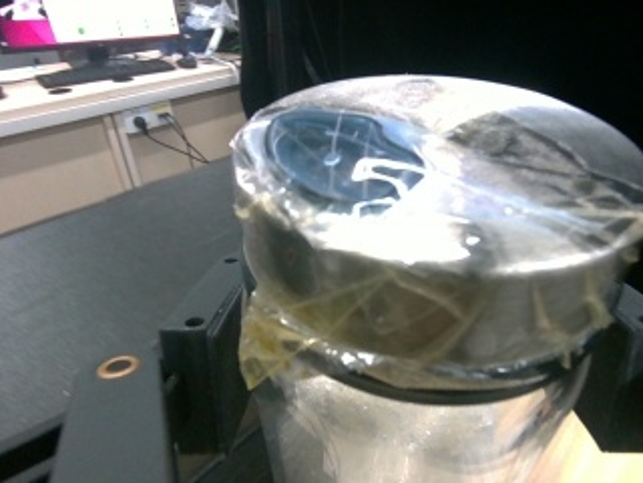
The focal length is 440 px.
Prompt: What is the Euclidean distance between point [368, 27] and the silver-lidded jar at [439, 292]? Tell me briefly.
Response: Somewhere around 138 cm.

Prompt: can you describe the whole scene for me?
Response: a shiny silver container with a domed lid sits up close between dark gripper parts, with clear film and yellowish tape wrapped around the lid. behind it is a dark grey surface, and at the upper left there's a desk with a monitor, a keyboard and a mouse. a couple of black cables are plugged in below the desktop, and the upper right background is very dark.

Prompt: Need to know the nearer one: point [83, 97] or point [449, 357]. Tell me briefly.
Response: The nearer one is point [449, 357].

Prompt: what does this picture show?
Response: a close-up of a shiny metal-lidded container wrapped in clear film and yellowed tape, with dark gripper parts around it and a computer desk in the background.

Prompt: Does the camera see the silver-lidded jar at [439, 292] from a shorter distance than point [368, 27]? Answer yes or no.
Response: Yes

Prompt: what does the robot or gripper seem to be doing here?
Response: gripping a lidded container

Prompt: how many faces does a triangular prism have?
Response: five

